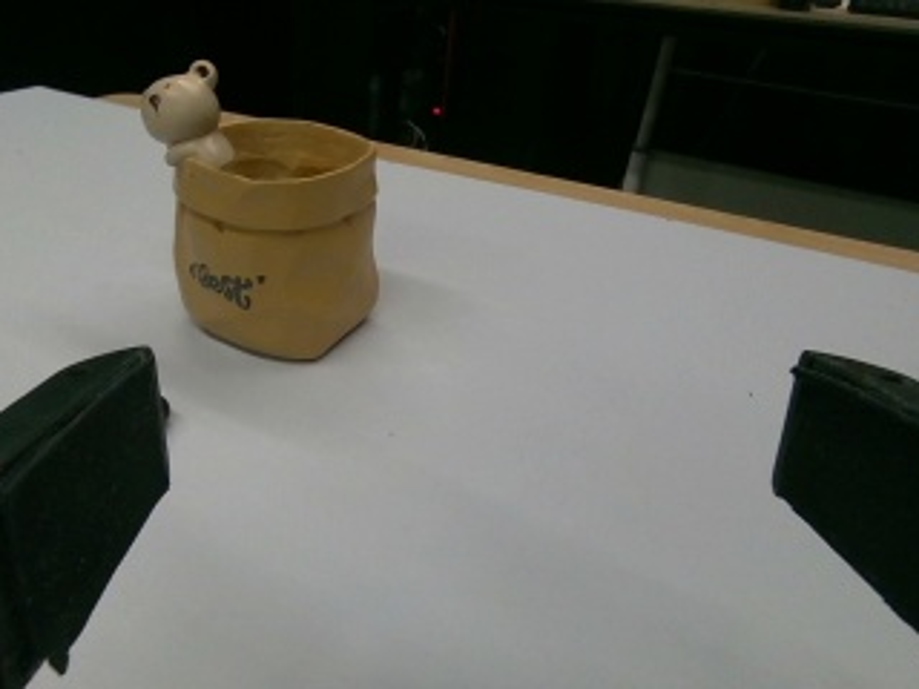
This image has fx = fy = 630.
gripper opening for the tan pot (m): 0.076
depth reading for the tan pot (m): 0.214
